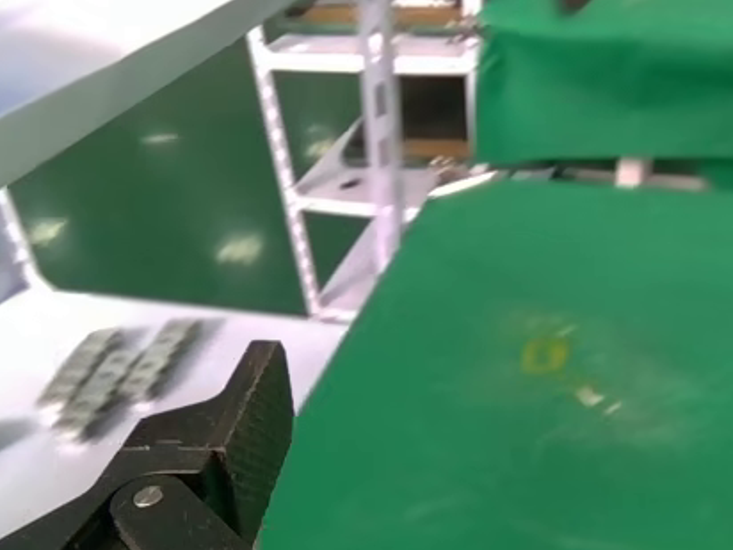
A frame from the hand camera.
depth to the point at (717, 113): 1.383 metres
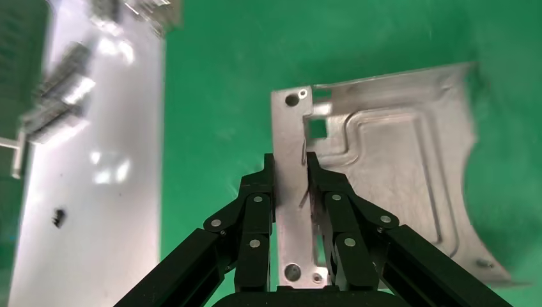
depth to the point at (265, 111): 0.233 metres
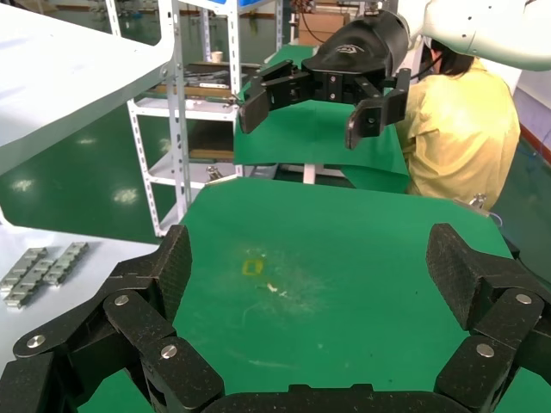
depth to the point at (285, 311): 0.537 metres
